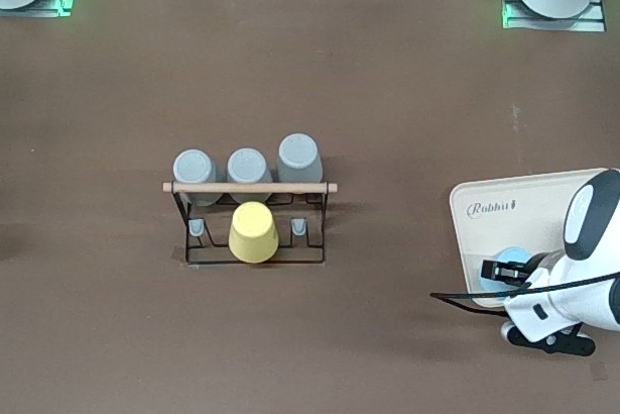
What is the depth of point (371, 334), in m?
1.068
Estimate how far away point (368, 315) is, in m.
1.078
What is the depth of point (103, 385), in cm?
104.1
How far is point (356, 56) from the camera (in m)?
1.234
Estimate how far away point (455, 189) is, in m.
1.145
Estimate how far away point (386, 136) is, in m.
1.184
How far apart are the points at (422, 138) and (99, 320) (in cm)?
64.6
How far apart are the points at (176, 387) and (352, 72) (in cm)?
65.0
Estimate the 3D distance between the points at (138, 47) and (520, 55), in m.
0.720
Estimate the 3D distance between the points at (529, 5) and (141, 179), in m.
0.809
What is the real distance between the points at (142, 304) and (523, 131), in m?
0.735
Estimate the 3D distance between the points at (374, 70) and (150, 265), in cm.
54.6
